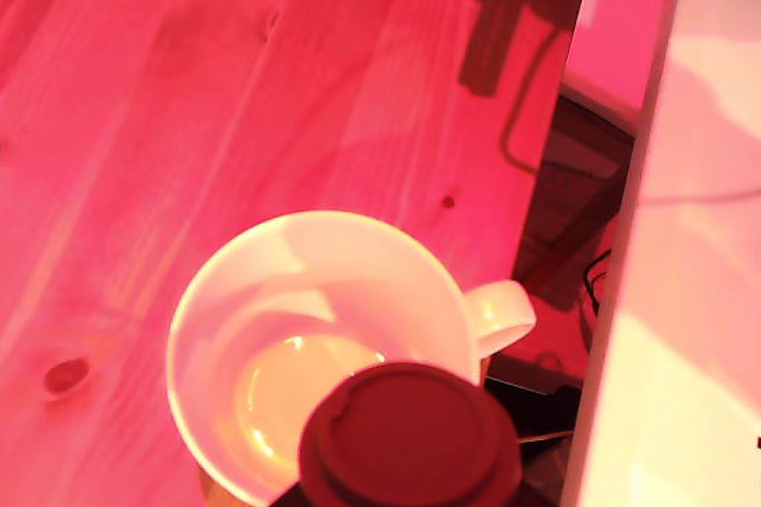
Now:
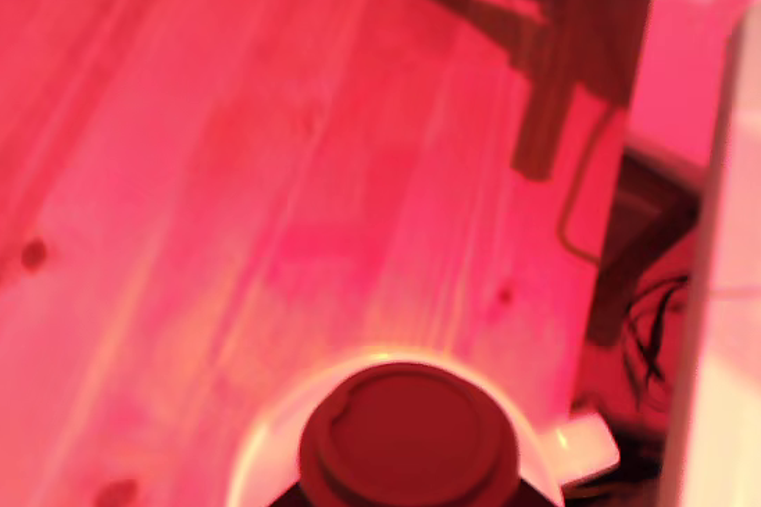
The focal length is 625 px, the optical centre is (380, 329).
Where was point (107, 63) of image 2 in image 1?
out of view
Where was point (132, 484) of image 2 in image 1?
[83, 363]
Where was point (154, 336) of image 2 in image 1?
[106, 228]
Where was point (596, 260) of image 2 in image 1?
[534, 172]
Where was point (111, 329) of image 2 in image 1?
[63, 220]
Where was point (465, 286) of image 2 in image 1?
[411, 191]
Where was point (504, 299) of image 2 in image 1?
[447, 204]
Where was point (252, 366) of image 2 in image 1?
[201, 258]
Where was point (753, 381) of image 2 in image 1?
[673, 280]
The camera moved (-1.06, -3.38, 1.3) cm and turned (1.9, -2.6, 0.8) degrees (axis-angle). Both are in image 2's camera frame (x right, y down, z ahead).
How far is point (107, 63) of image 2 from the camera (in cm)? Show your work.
Match in image 1: out of view, so can't triangulate
Depth ~ 28.8 cm
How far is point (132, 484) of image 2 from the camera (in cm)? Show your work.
Match in image 1: (83, 363)
Lens distortion: small
With the camera's turn undone = (83, 363) rotated by (-1.9, 2.6, -0.8) degrees = (117, 387)
Parallax in y = 387 - 484 = -97 px
Pixels from centre = 387 - 329 = 58 px
Depth = (focal length * move down - pixels from centre * move ahead) / parallax = (625 * (-3.38) - 58 * 1.3) / (-97) = (-2112.5 - 75.4) / (-97) = -2187.9 / (-97) = 22.6 cm
